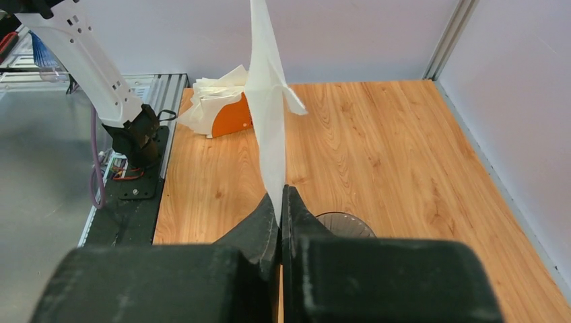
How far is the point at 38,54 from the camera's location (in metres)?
0.766

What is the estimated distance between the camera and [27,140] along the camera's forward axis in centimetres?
66.7

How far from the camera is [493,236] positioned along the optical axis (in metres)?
0.546

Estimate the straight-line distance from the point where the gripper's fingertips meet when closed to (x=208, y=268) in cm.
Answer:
11.7

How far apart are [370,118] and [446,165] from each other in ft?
0.677

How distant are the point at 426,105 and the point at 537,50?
252 millimetres

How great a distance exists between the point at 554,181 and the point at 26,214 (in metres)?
0.994

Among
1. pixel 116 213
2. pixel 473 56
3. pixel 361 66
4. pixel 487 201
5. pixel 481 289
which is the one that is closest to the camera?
pixel 481 289

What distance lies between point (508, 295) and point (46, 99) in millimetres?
1109

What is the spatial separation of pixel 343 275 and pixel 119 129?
562 mm

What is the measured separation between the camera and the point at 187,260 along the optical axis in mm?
33

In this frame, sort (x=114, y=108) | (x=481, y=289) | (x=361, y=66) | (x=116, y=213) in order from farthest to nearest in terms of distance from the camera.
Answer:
(x=361, y=66) > (x=116, y=213) > (x=114, y=108) > (x=481, y=289)

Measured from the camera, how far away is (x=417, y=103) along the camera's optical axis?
0.769 metres

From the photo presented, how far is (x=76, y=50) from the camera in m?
0.401

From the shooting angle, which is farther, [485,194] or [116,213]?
[485,194]

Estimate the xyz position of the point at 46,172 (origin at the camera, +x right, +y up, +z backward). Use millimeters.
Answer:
(-507, -28, -613)

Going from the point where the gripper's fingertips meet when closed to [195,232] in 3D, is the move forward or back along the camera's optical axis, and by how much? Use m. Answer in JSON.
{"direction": "forward", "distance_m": 0.393}

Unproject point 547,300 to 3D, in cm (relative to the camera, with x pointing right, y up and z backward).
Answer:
(44.2, -23.5, -47.9)

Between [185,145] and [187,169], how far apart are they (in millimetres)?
71

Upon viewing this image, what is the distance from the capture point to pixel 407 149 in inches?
26.50

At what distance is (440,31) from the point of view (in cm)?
76.9

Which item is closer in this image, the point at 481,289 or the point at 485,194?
the point at 481,289

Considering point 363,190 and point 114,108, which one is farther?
point 363,190

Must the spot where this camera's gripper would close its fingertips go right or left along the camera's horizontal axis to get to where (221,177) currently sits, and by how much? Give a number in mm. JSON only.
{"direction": "left", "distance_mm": 124}

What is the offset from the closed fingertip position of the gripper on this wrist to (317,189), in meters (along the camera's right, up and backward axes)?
(0.079, -0.044, -0.455)

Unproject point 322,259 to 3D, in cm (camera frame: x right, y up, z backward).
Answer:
(0.5, -1.1, -3.3)

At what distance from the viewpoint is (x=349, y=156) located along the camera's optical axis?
0.659 metres
